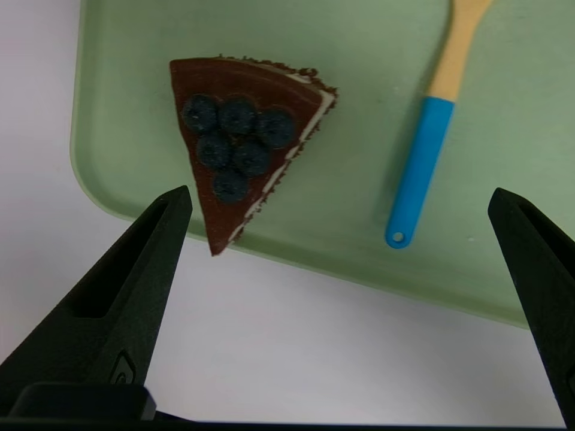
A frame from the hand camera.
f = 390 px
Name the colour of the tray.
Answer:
Pale green.
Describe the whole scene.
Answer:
A wedge-shaped slice of chocolate-coloured cake topped with dark berries sits on a tray, next to a utensil with a two-tone handle. The tray rests on a plain white surface. Two black gripper fingers reach in from the left and right edges of the view.
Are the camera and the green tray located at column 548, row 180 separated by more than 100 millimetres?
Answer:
Yes.
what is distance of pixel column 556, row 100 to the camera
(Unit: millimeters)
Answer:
187 millimetres.
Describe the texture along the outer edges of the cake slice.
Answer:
The edges look rough and crumbly, with dark brown crumbs along them.
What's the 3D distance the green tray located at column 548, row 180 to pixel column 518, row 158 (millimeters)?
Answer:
20 millimetres.
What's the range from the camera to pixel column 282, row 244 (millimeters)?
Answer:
229 millimetres.
